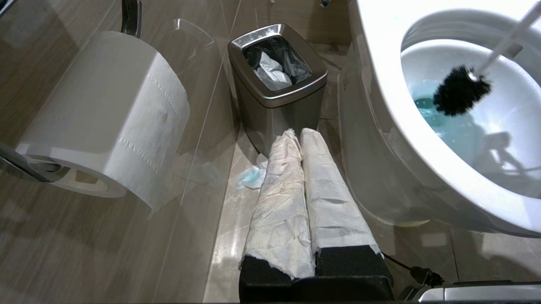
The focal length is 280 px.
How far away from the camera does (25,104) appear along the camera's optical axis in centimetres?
20.3

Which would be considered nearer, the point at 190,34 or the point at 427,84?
the point at 190,34

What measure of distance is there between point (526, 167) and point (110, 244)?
2.108 feet

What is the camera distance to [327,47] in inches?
47.67

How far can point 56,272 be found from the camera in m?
0.26

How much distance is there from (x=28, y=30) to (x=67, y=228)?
0.17m

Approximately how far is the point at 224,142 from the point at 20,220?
1.831 ft

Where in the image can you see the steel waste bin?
[277, 83]

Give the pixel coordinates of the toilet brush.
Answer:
(458, 88)

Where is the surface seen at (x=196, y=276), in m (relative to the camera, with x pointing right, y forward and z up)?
(-0.164, 0.620, -0.279)

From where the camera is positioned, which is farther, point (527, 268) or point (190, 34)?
point (527, 268)

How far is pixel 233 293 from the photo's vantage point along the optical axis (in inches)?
27.17

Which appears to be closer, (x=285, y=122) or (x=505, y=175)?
(x=505, y=175)

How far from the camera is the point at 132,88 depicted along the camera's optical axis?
0.18 meters

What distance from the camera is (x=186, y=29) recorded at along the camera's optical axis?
462 mm

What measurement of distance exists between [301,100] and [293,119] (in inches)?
2.60

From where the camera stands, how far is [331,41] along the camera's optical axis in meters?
1.21

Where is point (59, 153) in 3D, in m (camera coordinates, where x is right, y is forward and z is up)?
(-0.118, 0.155, -0.001)

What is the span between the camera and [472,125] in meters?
0.57
